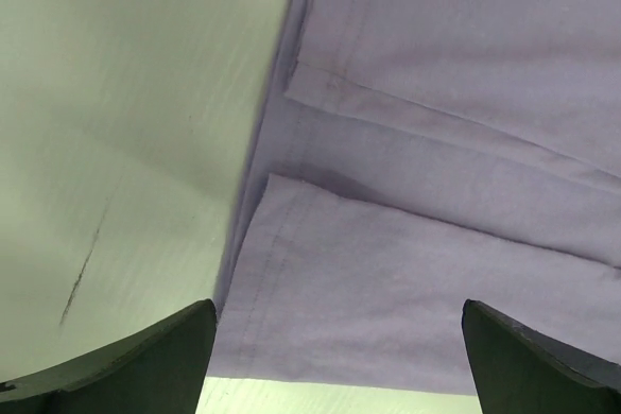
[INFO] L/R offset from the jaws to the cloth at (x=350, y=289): 0.6 cm to the right
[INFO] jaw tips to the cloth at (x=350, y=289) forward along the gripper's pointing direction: 3.5 cm
